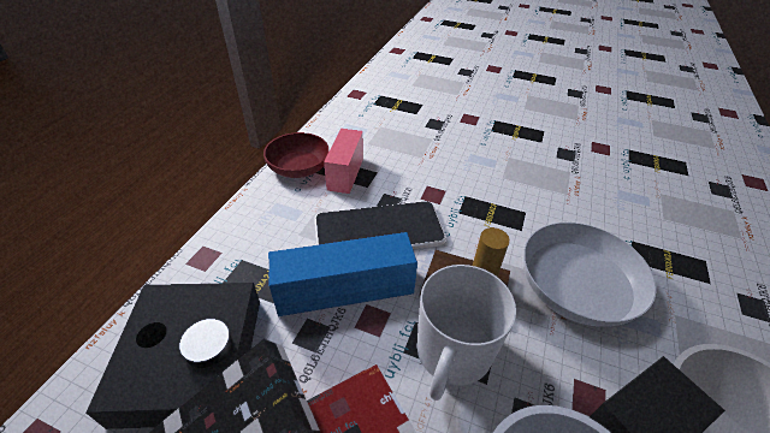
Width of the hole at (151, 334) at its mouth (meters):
0.024
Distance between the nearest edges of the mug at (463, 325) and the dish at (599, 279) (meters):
0.060
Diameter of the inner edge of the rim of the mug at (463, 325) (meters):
0.072
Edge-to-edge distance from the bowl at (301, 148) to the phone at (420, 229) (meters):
0.065
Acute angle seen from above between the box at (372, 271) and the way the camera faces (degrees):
77
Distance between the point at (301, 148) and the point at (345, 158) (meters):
0.108
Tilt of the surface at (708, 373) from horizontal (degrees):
61
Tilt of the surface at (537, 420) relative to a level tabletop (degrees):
88
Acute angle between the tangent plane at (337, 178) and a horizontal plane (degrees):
90
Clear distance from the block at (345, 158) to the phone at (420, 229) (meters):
0.035
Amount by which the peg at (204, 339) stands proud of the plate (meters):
0.011
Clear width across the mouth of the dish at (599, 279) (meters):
0.123
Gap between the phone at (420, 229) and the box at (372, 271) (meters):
0.017
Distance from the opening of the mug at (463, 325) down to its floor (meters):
0.072
